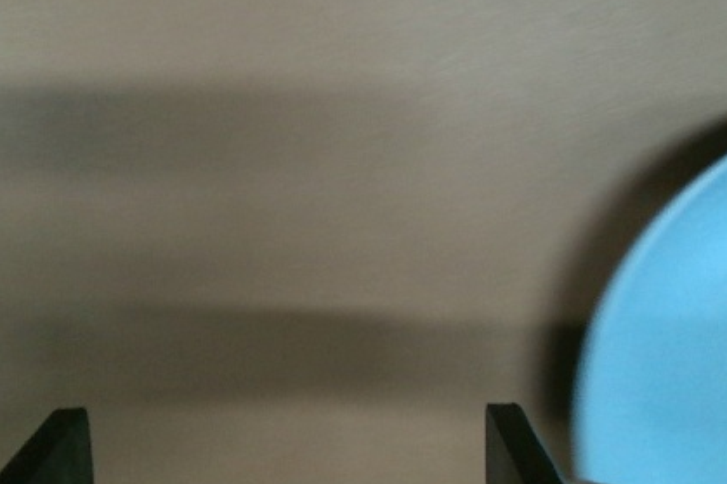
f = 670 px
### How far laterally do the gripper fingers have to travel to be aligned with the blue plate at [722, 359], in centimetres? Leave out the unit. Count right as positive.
+14.2

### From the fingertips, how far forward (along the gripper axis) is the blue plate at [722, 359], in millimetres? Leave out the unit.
57

